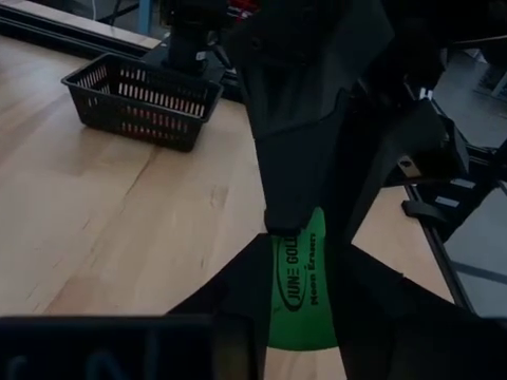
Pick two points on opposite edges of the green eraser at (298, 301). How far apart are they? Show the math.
Physical span ~ 3.3 cm
Edge pixels: (292, 237), (303, 350)
Span in the image = sqrt((303 - 292)**2 + (350 - 237)**2) = 114 px
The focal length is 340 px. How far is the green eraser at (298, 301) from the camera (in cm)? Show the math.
Depth = focal length * physical span / span in the image = 340 * 3.3 / 114 = 9.8 cm
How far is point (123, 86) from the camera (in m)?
0.456
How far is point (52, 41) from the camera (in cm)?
51.9
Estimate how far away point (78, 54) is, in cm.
52.5
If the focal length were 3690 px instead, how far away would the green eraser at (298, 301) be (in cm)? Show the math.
Depth = focal length * physical span / span in the image = 3690 * 3.3 / 114 = 106.8 cm
